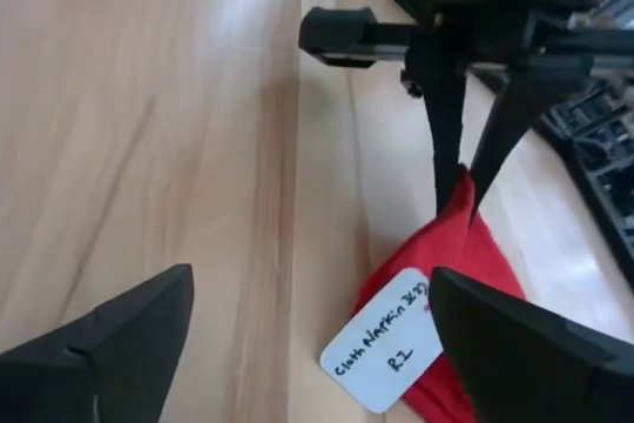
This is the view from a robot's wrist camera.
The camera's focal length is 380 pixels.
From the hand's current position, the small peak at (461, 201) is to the right.
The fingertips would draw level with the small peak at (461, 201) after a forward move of 7.3 centimeters.
